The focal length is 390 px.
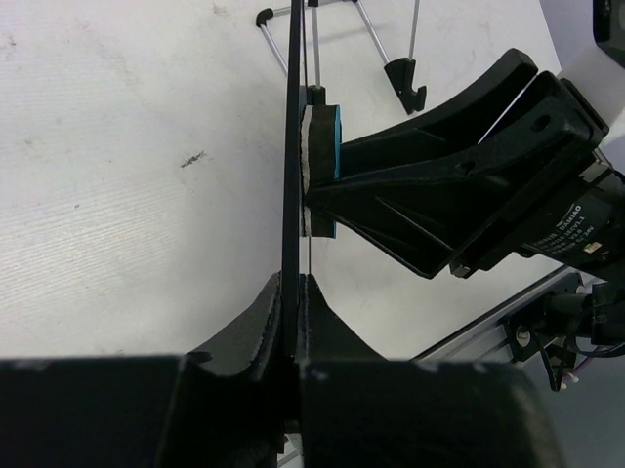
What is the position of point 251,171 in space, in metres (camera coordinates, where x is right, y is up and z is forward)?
(-0.061, 0.070, 0.400)

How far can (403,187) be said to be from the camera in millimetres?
187

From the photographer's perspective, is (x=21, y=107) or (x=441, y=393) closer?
(x=441, y=393)

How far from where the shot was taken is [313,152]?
0.194 metres

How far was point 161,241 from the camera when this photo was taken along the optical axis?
0.351 meters

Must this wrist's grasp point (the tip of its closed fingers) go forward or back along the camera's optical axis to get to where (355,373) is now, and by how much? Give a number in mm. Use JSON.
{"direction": "back", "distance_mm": 116}

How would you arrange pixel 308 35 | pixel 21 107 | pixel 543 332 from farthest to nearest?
pixel 543 332 → pixel 308 35 → pixel 21 107

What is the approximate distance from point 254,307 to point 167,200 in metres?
0.284

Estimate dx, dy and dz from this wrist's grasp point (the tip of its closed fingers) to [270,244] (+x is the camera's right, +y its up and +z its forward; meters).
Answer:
(-0.037, 0.011, 0.249)

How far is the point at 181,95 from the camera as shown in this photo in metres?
0.377

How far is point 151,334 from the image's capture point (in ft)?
1.106

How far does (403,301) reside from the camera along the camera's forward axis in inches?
18.34

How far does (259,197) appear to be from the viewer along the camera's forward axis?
1.311ft

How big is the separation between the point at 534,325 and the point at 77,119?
2.015 ft

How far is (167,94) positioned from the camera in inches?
14.60

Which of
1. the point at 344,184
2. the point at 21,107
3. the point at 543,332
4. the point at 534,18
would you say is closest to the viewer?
the point at 344,184

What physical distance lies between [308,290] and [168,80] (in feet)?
1.095

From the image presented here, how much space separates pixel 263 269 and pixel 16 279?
0.675ft

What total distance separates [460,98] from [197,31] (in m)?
0.305

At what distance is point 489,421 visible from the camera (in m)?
0.030

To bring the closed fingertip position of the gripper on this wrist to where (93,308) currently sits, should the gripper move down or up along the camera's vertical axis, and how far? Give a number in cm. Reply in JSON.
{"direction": "down", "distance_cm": 4.2}

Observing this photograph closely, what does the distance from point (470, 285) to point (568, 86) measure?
0.384 m

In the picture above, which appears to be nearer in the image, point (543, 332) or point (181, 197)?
point (181, 197)

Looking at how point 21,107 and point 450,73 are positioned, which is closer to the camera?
point 21,107

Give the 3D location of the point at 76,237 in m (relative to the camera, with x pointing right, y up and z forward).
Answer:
(-0.197, 0.001, 0.321)

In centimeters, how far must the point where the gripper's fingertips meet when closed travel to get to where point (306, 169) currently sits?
7.1

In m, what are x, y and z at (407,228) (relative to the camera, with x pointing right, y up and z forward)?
(0.051, 0.005, 0.203)
